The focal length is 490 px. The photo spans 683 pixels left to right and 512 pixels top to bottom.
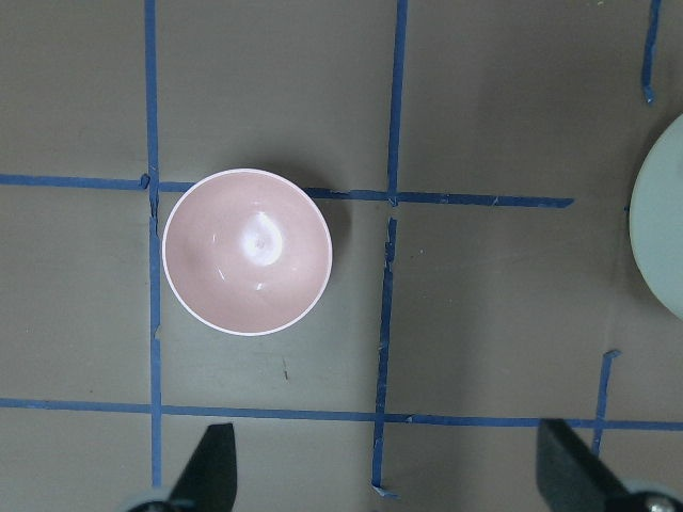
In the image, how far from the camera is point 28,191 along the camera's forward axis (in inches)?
19.44

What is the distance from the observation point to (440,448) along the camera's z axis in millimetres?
541

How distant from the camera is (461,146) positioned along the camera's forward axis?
19.39 inches

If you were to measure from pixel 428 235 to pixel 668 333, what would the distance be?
0.918ft

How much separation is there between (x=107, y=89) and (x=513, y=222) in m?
0.42

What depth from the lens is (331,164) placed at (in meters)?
0.49

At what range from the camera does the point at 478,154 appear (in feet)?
1.62

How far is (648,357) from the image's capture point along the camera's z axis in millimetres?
528

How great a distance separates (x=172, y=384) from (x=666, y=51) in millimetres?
605

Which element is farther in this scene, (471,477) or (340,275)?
(471,477)

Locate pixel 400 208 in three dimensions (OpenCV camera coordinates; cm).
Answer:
(5.5, -4.7, 50.1)

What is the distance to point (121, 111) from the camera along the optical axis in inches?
19.02

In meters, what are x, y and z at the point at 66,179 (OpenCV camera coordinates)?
(-0.279, -0.075, 0.493)

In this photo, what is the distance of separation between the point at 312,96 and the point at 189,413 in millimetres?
357

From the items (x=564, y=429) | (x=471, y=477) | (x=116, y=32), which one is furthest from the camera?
(x=471, y=477)

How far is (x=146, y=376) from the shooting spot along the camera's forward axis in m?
0.53

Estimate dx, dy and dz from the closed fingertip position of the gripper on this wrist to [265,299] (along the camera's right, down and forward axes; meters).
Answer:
(-0.093, -0.014, 0.334)

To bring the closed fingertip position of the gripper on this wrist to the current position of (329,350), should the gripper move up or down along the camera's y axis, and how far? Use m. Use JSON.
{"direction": "down", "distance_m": 0.043}

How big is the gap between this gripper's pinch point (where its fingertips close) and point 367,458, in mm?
416

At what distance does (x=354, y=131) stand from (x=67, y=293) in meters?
0.34

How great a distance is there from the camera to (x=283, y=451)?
540 mm

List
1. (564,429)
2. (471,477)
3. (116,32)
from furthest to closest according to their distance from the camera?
1. (471,477)
2. (116,32)
3. (564,429)

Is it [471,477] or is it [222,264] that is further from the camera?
[471,477]

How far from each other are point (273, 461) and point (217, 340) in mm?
149

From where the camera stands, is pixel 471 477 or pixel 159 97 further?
pixel 471 477

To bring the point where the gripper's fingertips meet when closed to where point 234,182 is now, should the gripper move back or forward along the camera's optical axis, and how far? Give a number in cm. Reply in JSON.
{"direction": "forward", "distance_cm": 28.5}

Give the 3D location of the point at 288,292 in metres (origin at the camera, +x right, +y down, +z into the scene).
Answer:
(-0.057, 0.038, 0.490)
